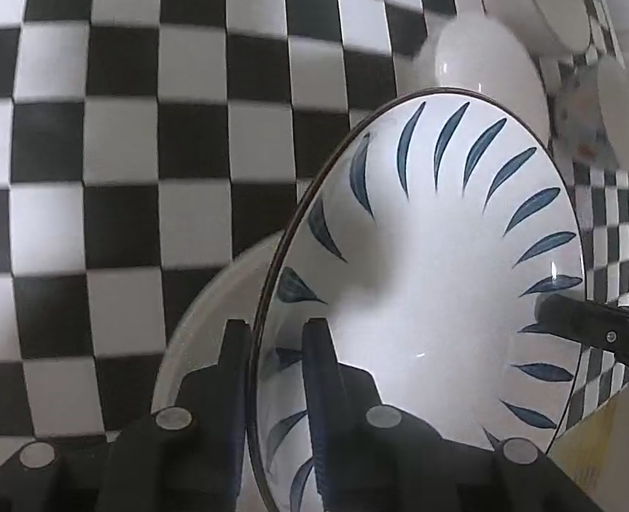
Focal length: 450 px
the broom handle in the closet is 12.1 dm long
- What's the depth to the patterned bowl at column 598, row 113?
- The camera depth at the patterned bowl at column 598, row 113 is 33.9 cm.
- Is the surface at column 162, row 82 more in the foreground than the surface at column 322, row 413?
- nope
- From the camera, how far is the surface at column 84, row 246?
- The camera is separated from the surface at column 84, row 246 by 21.6 cm.
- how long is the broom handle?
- 12.1 dm
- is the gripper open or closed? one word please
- closed
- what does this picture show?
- a close-up from a gripper's camera of black fingers at the rim of a white dish with blue marks, with other white dishes around it on a black and white checkered surface.
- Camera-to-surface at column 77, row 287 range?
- From the lens, the surface at column 77, row 287 is about 21.5 cm away.
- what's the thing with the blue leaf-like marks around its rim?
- a white bowl or plate
